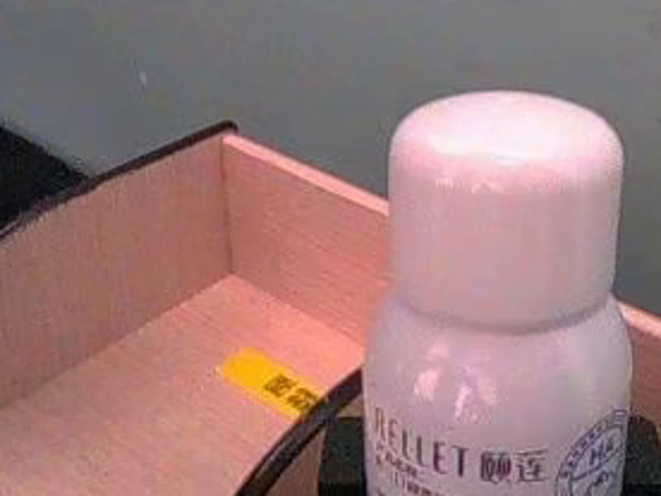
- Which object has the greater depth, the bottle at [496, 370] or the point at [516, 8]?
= point at [516, 8]
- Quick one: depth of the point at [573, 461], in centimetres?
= 12.7
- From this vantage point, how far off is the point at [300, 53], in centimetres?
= 39.7
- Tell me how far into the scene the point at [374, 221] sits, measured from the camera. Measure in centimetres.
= 27.2
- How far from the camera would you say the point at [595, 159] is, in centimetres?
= 11.6
